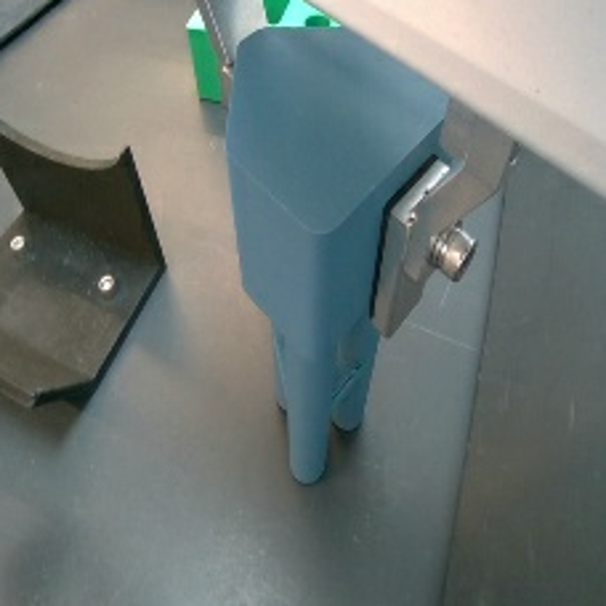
Depth reading at the spot at column 328, row 211? about 11.3 cm
What's the z-distance of the spot at column 469, row 490 from the camera? about 19.9 cm
Give me the depth of the spot at column 431, row 328. about 25.9 cm
